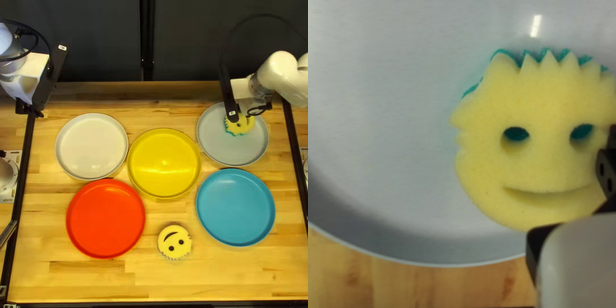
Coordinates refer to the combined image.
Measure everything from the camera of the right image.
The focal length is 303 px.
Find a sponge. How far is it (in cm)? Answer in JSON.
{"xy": [542, 108], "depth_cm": 14.5}
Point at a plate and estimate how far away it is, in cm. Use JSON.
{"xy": [365, 131], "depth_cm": 18.0}
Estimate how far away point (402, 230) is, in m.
0.21
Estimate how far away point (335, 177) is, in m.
0.19
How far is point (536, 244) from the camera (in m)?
0.10
